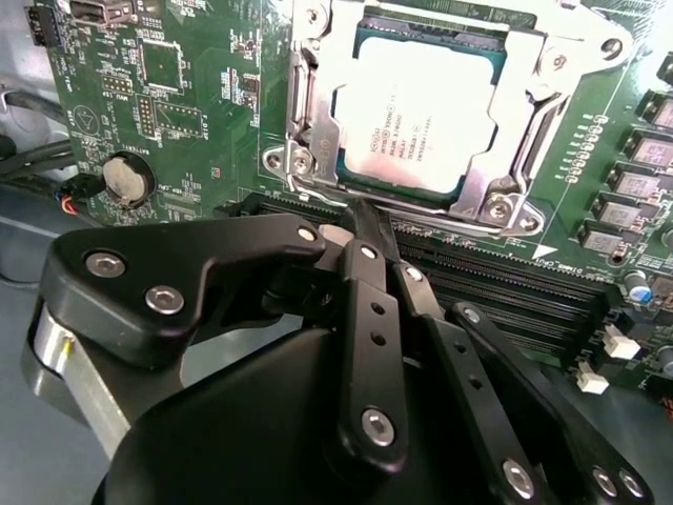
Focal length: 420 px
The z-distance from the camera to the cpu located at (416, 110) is 13 cm.
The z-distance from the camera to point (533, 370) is 11 cm.
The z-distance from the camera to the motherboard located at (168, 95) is 16 cm.
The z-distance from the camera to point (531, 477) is 7 cm.
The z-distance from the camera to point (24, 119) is 21 cm.
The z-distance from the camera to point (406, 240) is 16 cm.
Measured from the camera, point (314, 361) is 8 cm away.
